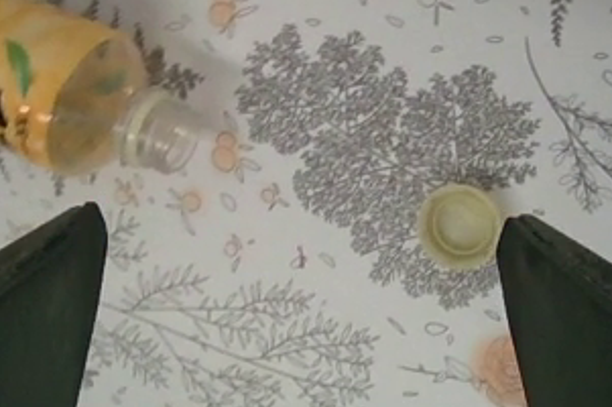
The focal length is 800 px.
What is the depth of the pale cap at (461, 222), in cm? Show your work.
Actual span ≈ 3.2 cm
Edges: (461, 184), (461, 269)
Span in the image = 269 - 184 = 85 px
Distance = focal length * actual span / span in the image = 800 * 3.2 / 85 = 30.1 cm
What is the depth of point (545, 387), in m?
0.12
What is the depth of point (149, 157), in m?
0.30
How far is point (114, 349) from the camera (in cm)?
35.4
